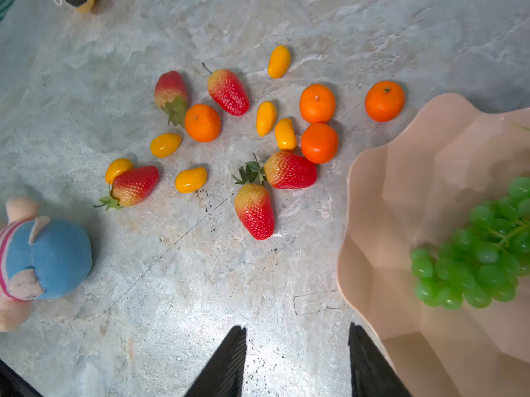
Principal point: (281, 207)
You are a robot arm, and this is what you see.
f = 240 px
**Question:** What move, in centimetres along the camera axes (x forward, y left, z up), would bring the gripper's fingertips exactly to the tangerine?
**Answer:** 16.3, -3.1, 11.4

